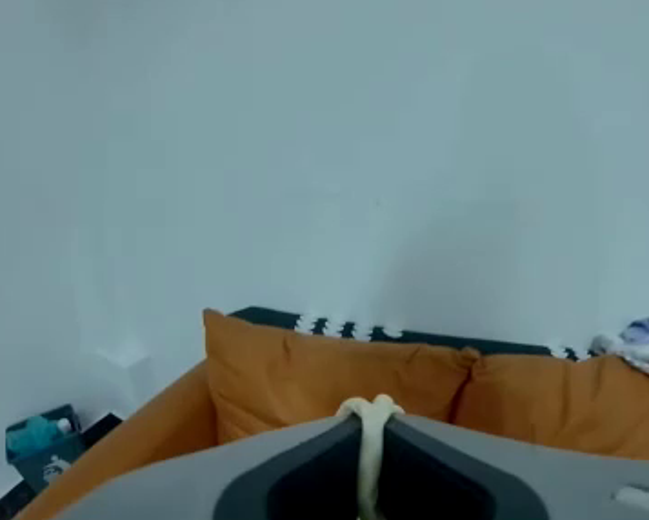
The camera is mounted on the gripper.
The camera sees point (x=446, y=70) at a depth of 46 centimetres.
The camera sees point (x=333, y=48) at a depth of 52 centimetres.
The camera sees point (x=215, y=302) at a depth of 75 centimetres.
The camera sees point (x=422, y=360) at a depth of 42 centimetres.
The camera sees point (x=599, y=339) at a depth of 44 centimetres.
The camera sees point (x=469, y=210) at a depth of 51 centimetres.
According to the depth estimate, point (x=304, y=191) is 61 centimetres from the camera.
